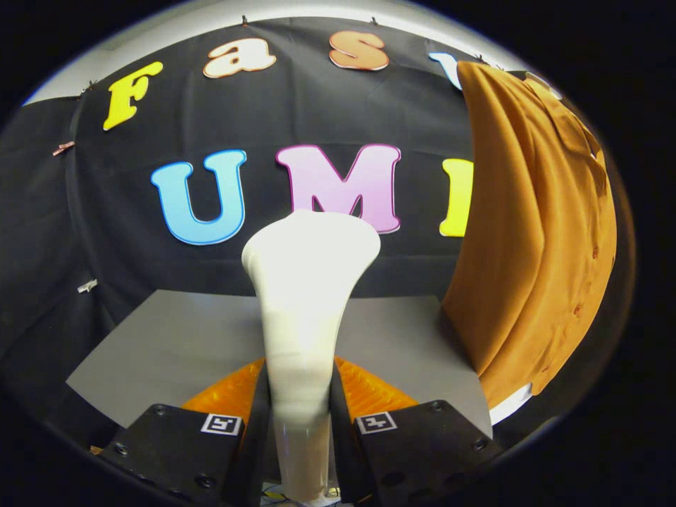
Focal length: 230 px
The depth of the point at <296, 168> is 60.5 cm.
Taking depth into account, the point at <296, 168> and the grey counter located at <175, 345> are 57.2 cm apart.
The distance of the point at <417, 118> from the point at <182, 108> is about 73.9 cm.
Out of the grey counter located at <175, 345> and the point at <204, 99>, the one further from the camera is the point at <204, 99>.
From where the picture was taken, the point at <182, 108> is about 45.3 cm away.
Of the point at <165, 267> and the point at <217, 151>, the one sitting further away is the point at <165, 267>.
